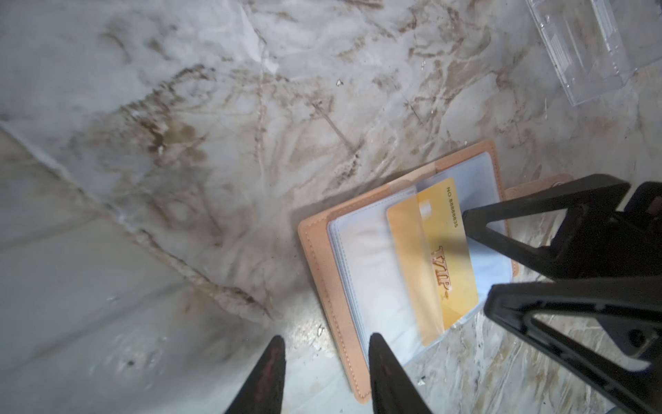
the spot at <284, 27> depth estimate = 11.2 cm
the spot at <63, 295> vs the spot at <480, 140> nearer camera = the spot at <63, 295>
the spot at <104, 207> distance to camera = 8.8 cm
